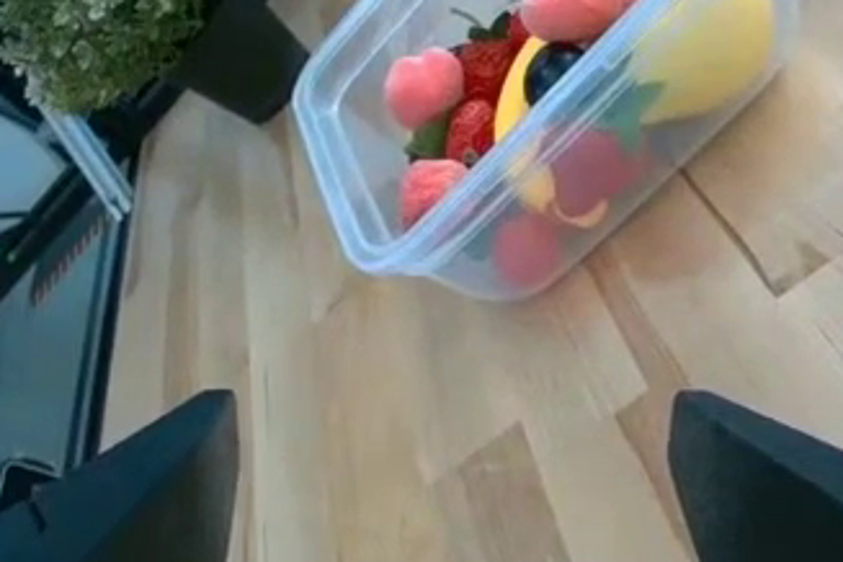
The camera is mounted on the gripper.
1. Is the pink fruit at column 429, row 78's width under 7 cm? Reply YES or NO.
YES.
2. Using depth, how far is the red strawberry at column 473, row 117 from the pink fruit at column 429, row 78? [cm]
Best guess: 3 cm.
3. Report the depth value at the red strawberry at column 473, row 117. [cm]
I'd estimate 34 cm.
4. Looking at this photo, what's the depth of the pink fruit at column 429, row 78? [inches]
Somewhere near 14 in.
